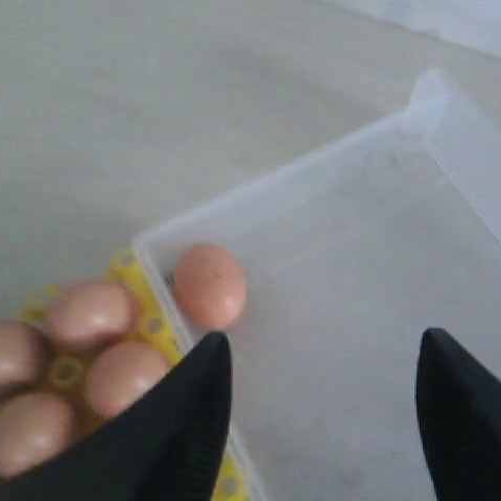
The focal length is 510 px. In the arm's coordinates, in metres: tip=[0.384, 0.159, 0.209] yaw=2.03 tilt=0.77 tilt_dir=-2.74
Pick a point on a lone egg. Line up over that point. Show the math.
Lone egg: at (211, 284)
Where the gripper would land: (295, 422)
Error right in the picture ≈ -0.054 m
Error up in the picture ≈ 0.074 m
Picture right, in the arm's axes = (cos(yaw), sin(yaw)) = (cos(2.03), sin(2.03)) = (-0.443, 0.896)
Picture up, in the arm's axes = (-sin(yaw), cos(yaw)) = (-0.896, -0.443)
Move = error right · picture right + error up · picture up = -0.054 · (-0.443, 0.896) + 0.074 · (-0.896, -0.443) = (-0.042, -0.081) m
Goal = tip + move = (0.384, 0.159) + (-0.042, -0.081) = (0.342, 0.078) m
Length of the move = √((-0.042)² + (-0.081)²) = 0.091 m
Lined up to begin with (within 0.02 m)? 0.091 ≥ 0.02, so no
